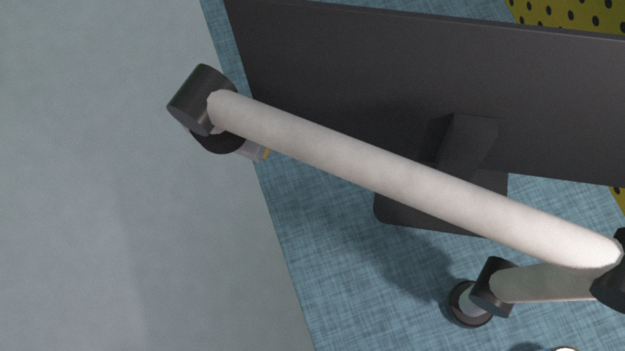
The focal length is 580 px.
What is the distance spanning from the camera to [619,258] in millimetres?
488

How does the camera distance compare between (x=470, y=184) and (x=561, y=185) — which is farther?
(x=561, y=185)

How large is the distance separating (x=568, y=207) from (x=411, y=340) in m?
0.348

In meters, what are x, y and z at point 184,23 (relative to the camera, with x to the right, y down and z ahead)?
(-0.436, -0.519, 1.987)

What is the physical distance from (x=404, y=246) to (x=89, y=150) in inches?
48.65

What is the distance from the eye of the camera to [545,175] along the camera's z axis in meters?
0.886

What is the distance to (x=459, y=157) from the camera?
31.85 inches

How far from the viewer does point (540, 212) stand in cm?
52.1

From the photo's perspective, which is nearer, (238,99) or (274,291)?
(238,99)

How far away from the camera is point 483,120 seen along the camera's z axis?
29.00 inches

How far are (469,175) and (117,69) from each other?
1.430m

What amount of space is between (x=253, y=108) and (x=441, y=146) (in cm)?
33.2

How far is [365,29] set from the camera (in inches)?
23.83

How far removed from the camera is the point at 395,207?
0.983 meters

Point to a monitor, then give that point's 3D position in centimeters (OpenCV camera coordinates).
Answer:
[443,91], at (15.7, -10.1, 69.9)

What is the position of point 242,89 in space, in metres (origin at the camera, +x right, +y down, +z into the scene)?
(-0.130, -0.160, 1.084)

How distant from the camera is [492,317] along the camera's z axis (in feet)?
2.934

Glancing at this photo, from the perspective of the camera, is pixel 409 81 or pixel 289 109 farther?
pixel 289 109
